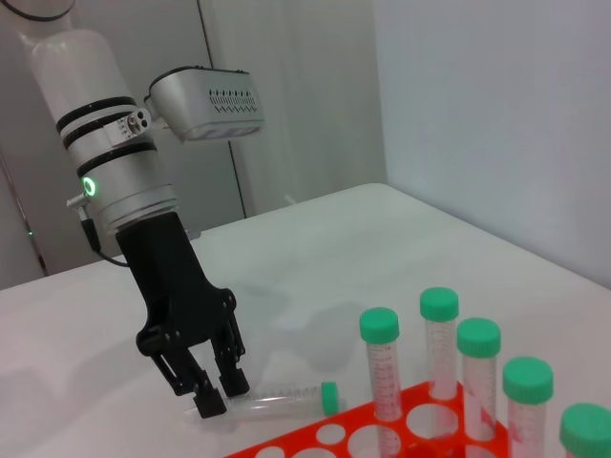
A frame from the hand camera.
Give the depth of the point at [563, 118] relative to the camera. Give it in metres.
0.517 metres

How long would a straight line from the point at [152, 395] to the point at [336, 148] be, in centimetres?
90.7 centimetres

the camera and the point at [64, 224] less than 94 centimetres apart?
No

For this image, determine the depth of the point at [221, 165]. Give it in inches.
75.0 inches

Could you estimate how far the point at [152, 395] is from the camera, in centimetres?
46.5 centimetres

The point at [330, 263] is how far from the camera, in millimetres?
637 millimetres

